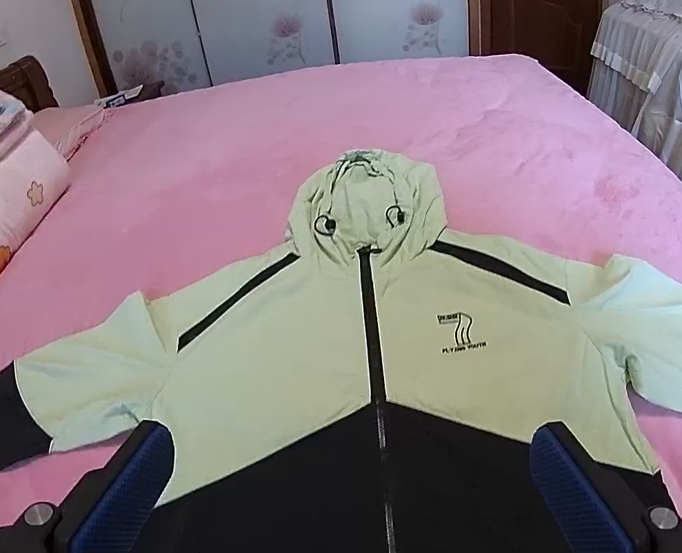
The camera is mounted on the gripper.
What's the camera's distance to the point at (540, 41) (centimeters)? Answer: I'd estimate 241.1 cm.
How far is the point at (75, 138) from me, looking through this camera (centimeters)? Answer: The point at (75, 138) sits about 128.3 cm away.
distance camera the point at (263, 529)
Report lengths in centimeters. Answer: 32.6 cm or so.
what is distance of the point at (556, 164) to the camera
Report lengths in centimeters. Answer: Approximately 73.9 cm.
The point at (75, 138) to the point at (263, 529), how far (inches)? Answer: 59.6 in or so.
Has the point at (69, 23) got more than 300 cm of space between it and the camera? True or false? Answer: False.
